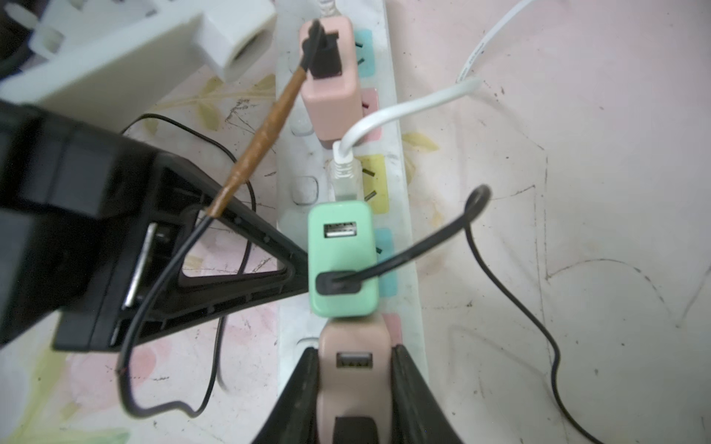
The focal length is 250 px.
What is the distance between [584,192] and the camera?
16.3cm

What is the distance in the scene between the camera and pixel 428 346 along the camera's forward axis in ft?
0.498

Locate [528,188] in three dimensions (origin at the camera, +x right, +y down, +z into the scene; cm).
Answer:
(11.8, -1.9, 16.6)

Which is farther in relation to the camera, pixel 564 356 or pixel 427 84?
pixel 427 84

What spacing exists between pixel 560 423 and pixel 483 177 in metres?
0.139

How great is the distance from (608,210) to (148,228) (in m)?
0.247

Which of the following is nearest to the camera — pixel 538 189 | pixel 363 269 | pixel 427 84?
pixel 363 269

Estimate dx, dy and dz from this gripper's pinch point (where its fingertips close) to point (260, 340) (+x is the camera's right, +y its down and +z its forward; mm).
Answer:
(-59, 22, 64)

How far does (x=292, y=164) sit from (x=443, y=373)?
149 millimetres

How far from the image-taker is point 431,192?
0.170 meters

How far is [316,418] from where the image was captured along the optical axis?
6.6 cm

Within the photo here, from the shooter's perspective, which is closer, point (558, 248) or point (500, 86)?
point (558, 248)

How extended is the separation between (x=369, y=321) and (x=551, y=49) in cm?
23.1

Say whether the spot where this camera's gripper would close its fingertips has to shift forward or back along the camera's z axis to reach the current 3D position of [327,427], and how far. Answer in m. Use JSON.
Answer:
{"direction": "back", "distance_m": 0.033}

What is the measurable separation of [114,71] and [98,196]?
0.120 ft

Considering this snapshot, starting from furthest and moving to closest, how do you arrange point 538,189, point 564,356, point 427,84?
point 427,84 > point 538,189 > point 564,356

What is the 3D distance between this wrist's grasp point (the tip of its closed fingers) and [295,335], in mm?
50

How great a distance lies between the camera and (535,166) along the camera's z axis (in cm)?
16.9

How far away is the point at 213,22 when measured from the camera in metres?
0.092

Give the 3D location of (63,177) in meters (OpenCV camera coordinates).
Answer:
(-0.075, -0.010, 0.064)

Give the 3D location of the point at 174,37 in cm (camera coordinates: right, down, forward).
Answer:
(-6.2, -5.9, 8.7)

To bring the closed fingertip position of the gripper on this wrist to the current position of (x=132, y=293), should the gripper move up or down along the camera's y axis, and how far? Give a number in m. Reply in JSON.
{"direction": "up", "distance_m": 0.028}

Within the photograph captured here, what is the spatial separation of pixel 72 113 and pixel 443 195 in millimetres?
173

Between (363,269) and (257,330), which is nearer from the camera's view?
(363,269)

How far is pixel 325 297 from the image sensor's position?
0.274 ft

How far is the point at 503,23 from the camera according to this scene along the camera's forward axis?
7.46 inches

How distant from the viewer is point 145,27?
8.1 centimetres
